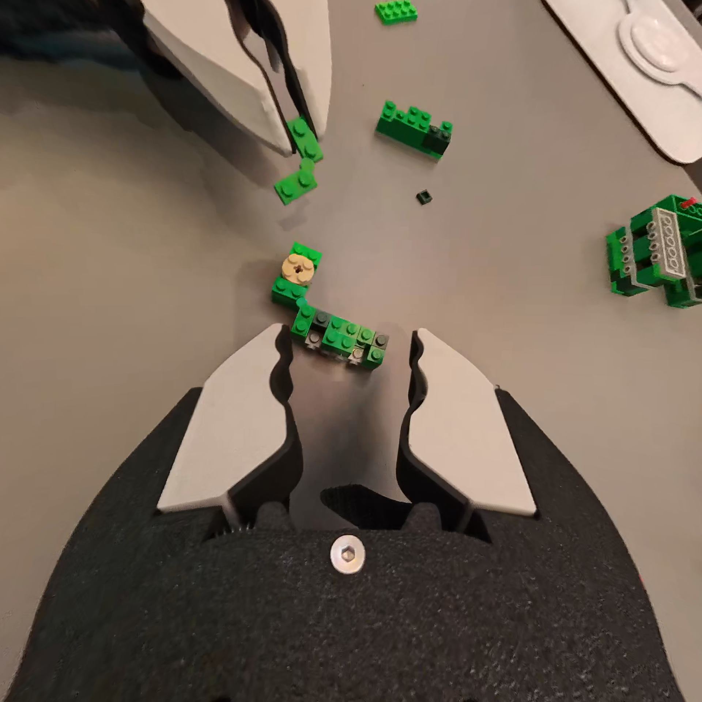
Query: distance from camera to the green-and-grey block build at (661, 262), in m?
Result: 0.189
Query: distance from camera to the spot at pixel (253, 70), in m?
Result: 0.101
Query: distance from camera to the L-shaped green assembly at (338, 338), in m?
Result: 0.146
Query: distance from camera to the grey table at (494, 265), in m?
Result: 0.199
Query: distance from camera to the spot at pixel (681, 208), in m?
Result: 0.203
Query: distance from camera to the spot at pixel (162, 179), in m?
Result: 0.162
